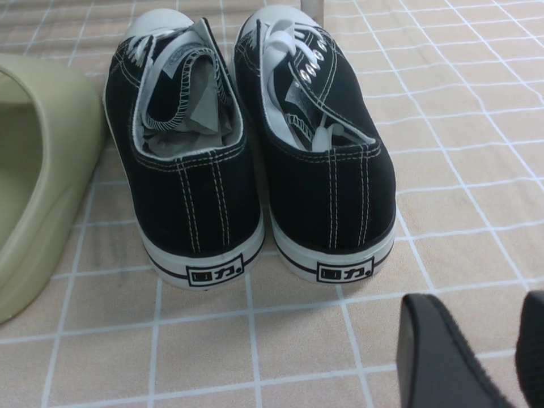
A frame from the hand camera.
(1) How much more distant than point (x=340, y=391) is the floor at (x=496, y=254)?
Solution: about 0.055 m
(2) From where the camera sits, does point (x=15, y=177) lie nearer than point (x=40, y=353)?
Solution: no
(3) Give the depth of point (x=372, y=202) relative to the camera.
Solution: about 0.254 m
(4) Looking at this photo, what's the depth of point (x=14, y=33)?
Solution: about 0.568 m
(5) delta depth point (x=402, y=54) vs point (x=481, y=271)?
Solution: about 0.202 m
(6) What's the as-the-crow-flies distance from the floor at (x=496, y=254) to point (x=372, y=202)?
Solution: about 0.091 m
